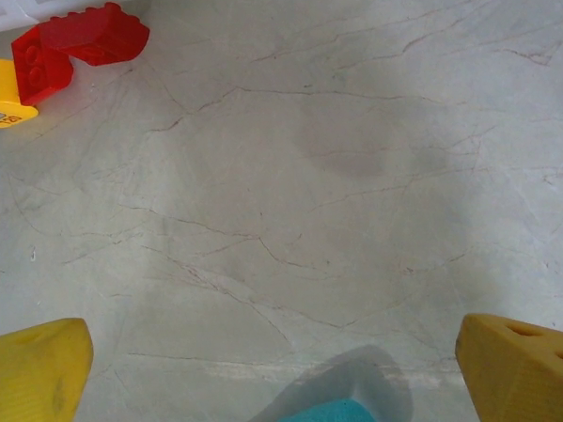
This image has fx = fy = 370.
The red lego at (103, 36): still ahead of the fingertips after they advance 40 centimetres in the direction they face? No.
Give the horizontal offset in the image from the fingertips to the red lego at (103, 36). Use cm. No need to be exact. Best guess: 10 centimetres left.
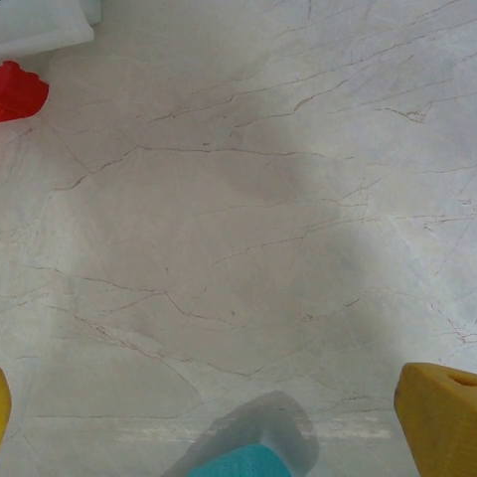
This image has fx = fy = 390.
The red lego at (2, 93): still ahead of the fingertips after they advance 7.1 centimetres in the direction they face? Yes.
Give the horizontal offset in the image from the fingertips to the red lego at (2, 93). Use cm. No need to be exact. Best guess: 12 centimetres left.
